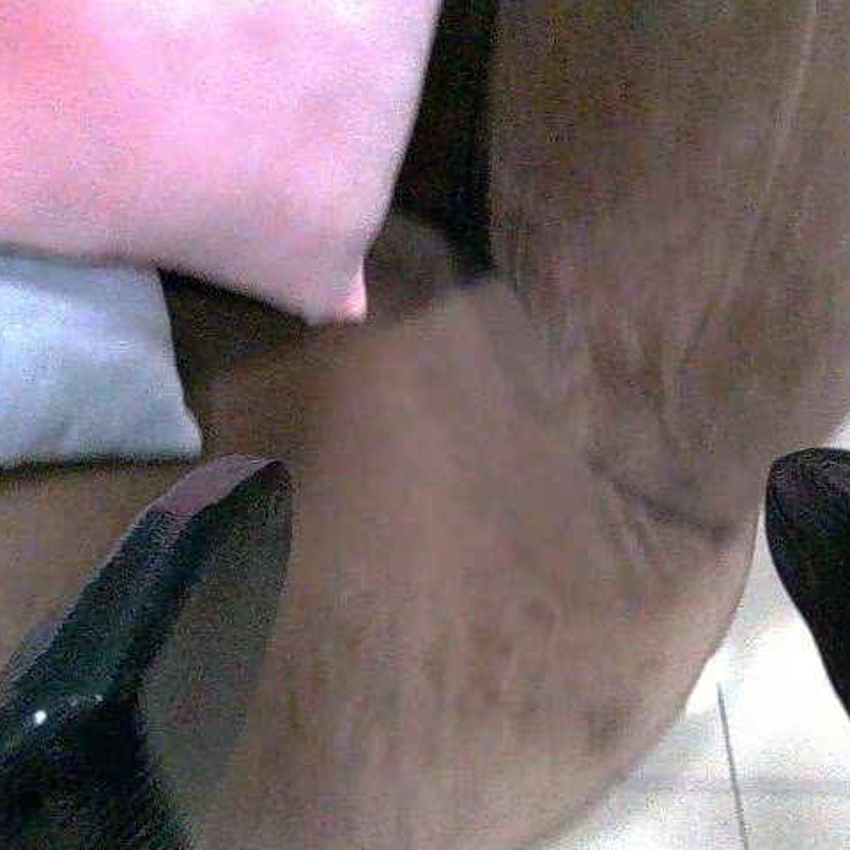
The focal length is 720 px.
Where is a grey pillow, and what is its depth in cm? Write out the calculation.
Position in the image: (39, 358)
Opposite edges: (54, 259), (54, 461)
Span in pixels = 461 − 259 = 202 px
Real span ≈ 10.0 cm
Depth = focal length × real span / span in pixels = 720 × 10.0 / 202 = 35.6 cm
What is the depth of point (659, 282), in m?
0.330
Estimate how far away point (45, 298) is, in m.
0.348
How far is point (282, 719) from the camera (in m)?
0.338
